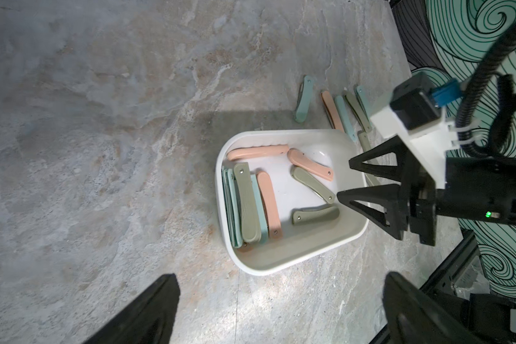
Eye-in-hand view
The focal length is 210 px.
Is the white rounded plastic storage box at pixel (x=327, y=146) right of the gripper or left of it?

Right

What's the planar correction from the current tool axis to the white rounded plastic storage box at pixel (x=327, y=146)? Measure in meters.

Right 0.09 m, then down 0.06 m

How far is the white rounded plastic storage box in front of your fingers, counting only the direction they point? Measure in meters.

0.30 m

